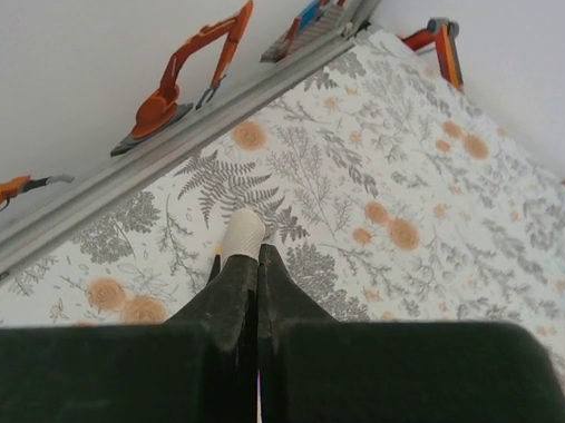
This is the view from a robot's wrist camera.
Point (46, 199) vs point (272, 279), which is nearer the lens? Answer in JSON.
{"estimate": "point (272, 279)"}
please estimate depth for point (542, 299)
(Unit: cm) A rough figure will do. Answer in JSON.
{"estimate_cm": 55}
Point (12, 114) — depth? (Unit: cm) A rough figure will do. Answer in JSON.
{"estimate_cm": 32}
